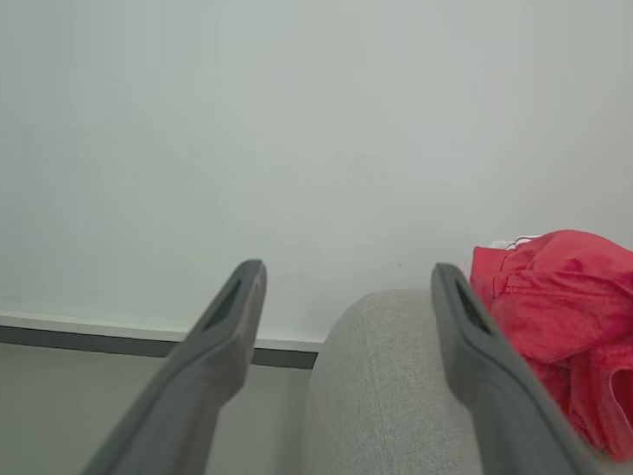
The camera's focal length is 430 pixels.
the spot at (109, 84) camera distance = 633 millimetres
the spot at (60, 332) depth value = 795 millimetres
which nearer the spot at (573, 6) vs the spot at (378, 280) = the spot at (573, 6)
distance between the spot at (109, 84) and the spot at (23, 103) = 132 millimetres
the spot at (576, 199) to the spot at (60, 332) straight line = 955 millimetres
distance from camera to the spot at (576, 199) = 697 millimetres
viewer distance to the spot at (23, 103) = 642 millimetres
